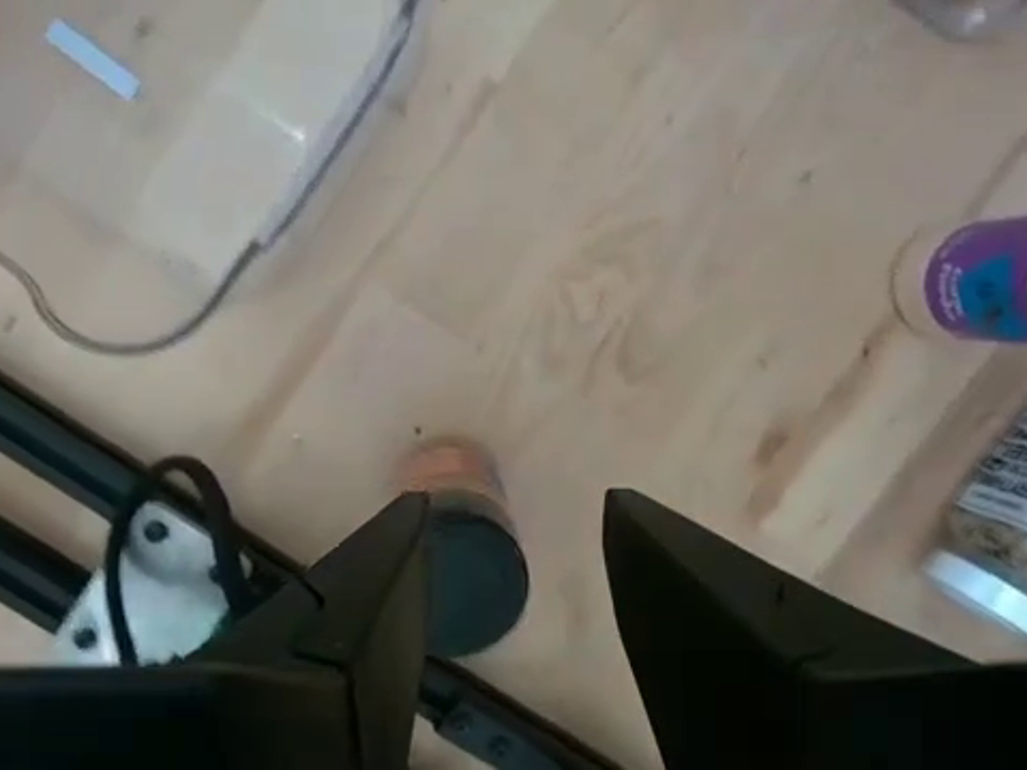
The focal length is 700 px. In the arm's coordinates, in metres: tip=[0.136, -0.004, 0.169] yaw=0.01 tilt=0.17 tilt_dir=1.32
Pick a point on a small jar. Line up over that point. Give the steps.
Small jar: at (470, 575)
Where the gripper would land: (456, 360)
Gap right in the image ≈ -0.001 m
Gap up in the image ≈ -0.046 m
Image right, in the arm's axes = (cos(yaw), sin(yaw)) = (cos(0.01), sin(0.01)) = (1.000, 0.010)
Image up, in the arm's axes = (-sin(yaw), cos(yaw)) = (-0.010, 1.000)
Move = gap right × image right + gap up × image up = -0.001 × (1.000, 0.010) + (-0.046) × (-0.010, 1.000) = (-0.001, -0.046) m
Target = tip + move = (0.136, -0.004) + (-0.001, -0.046) = (0.135, -0.050) m
Distance to move = √((-0.001)² + (-0.046)²) = 0.046 m
Already lined up (within 0.02 m)? 0.046 ≥ 0.02, so no
